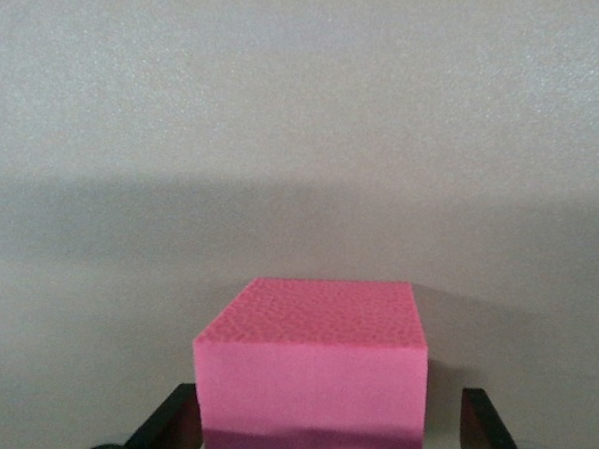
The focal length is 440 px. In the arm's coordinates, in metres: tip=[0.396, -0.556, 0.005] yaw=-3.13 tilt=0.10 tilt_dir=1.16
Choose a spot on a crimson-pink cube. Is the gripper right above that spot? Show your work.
Crimson-pink cube: pixel (313, 353)
Spot straight below the gripper: (332, 410)
Offset right in the picture ≈ 0.002 m
Offset up in the picture ≈ 0.044 m
Picture right, in the arm's axes = (cos(yaw), sin(yaw)) = (cos(-3.13), sin(-3.13)) = (-1.000, -0.012)
Picture up, in the arm's axes = (-sin(yaw), cos(yaw)) = (0.012, -1.000)
Move = offset right × picture right + offset up × picture up = 0.002 × (-1.000, -0.012) + 0.044 × (0.012, -1.000) = (-0.001, -0.044) m
New position = tip + move = (0.396, -0.556) + (-0.001, -0.044) = (0.395, -0.600) m
Length of the move = √((-0.001)² + (-0.044)²) = 0.044 m
Lined up (within 0.02 m)? 0.044 ≥ 0.02, so no
